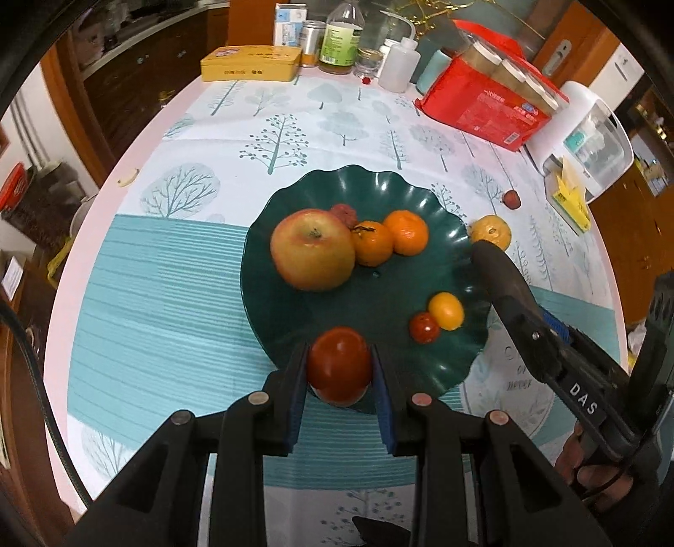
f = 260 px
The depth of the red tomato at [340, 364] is 101 mm.
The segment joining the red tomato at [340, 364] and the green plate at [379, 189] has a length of 219 mm.
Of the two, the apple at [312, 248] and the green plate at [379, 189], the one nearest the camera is the apple.
